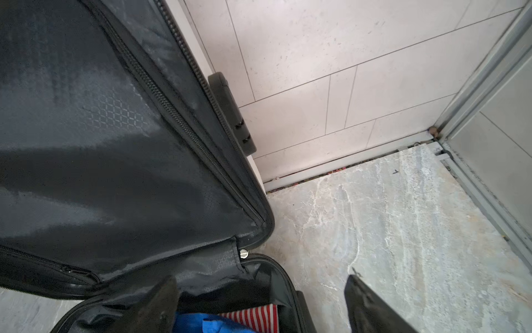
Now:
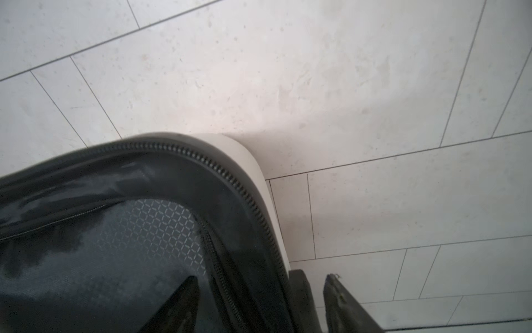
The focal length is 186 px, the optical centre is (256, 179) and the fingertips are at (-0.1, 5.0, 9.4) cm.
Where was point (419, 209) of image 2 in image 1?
[337, 21]
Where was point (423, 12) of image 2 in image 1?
out of view
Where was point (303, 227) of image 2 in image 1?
[235, 63]
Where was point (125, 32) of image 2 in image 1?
out of view
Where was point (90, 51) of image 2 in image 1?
out of view
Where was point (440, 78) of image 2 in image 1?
out of view
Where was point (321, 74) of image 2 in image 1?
out of view
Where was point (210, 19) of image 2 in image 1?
out of view
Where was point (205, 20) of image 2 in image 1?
out of view
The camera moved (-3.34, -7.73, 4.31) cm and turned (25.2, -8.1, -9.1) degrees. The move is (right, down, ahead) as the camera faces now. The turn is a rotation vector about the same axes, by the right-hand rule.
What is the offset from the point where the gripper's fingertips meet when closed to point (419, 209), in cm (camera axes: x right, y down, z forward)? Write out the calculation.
In image 1: (337, 21)
Lens distortion: small, but non-square pixels can throw off triangulation
Estimated depth ≈ 20.0 cm
Right of the camera ≈ 17.5 cm
Down from the camera ≈ 3.0 cm
Offset = (right, down, depth) − fingertips = (17.5, 3.0, 20.0) − (-0.1, 5.0, 9.4) = (17.6, -2.0, 10.6) cm
Between the fingers? no
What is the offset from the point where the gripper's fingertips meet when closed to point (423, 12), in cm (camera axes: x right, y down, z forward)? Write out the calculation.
In image 1: out of view, so can't triangulate
Estimated depth ≈ 12.0 cm
Right of the camera ≈ 10.7 cm
Down from the camera ≈ -10.0 cm
Offset = (right, down, depth) − fingertips = (10.7, -10.0, 12.0) − (-0.1, 5.0, 9.4) = (10.8, -15.0, 2.6) cm
Between the fingers? no
